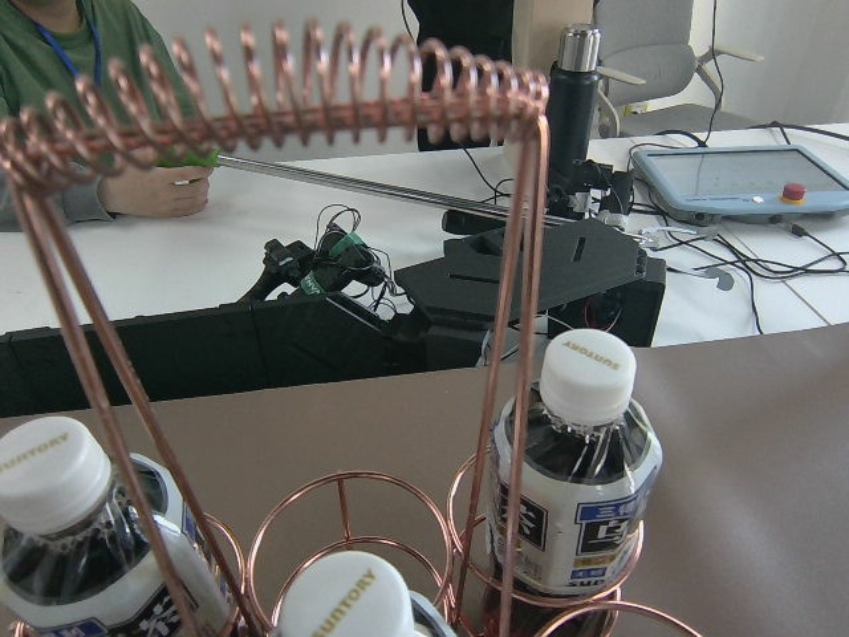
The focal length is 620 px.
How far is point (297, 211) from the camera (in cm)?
95.9
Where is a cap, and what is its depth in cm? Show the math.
Position in the image: (55, 465)
Edges: (55, 417), (55, 531)
Size in pixels = 531 − 417 = 114 px
True size ≈ 3.3 cm
Depth = focal length × true size ÷ size in pixels = 620 × 3.3 ÷ 114 = 17.9 cm
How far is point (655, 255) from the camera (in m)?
0.859
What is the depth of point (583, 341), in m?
0.212
